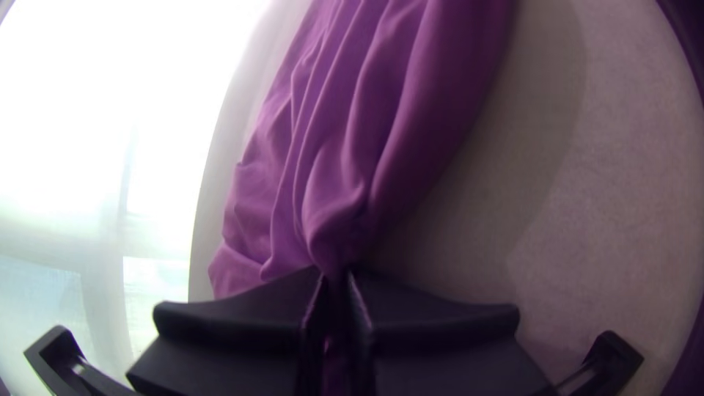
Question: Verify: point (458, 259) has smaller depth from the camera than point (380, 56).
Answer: Yes.

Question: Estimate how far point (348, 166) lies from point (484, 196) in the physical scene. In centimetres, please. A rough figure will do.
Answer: Around 5 cm.

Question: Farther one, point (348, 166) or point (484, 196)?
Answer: Point (348, 166).

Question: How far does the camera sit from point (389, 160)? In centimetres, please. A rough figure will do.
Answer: Around 8 cm.

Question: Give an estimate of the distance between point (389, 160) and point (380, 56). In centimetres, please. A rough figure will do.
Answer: Around 5 cm.

